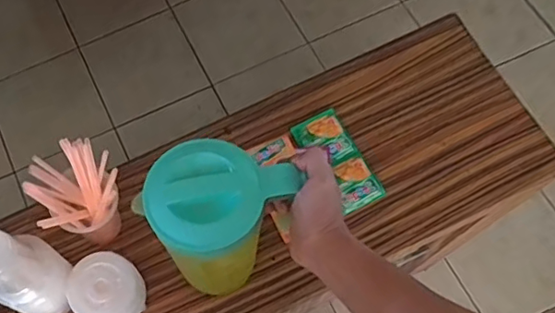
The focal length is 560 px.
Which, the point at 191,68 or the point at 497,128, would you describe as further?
the point at 191,68

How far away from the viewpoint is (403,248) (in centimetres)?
87.2

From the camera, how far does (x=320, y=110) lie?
34.70 inches

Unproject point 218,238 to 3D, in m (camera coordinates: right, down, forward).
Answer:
(-0.059, 0.081, 0.548)

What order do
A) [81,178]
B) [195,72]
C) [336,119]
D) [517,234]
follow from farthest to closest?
[195,72] → [517,234] → [336,119] → [81,178]

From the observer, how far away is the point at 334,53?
5.645 feet

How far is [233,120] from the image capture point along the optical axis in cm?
85.4

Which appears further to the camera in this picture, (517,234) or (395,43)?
(517,234)

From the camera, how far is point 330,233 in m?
0.55

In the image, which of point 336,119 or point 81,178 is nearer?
point 81,178

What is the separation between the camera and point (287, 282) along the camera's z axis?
785 mm

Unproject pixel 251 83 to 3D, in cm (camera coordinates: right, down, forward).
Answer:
(-7.6, -19.7, 157.0)

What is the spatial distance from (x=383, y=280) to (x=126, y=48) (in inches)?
50.10

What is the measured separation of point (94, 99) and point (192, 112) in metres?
0.28

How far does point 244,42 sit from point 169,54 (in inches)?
8.47

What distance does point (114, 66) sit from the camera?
1.57 m

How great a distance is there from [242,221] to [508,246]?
1021 millimetres

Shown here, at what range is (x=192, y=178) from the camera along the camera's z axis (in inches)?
21.56

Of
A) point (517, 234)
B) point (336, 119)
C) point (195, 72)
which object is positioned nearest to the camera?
point (336, 119)

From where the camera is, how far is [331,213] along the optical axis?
54.8 centimetres

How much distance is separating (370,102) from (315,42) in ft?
2.57

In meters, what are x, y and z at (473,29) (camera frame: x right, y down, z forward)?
(0.522, -0.340, 1.682)

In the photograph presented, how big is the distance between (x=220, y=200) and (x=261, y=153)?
11.90 inches
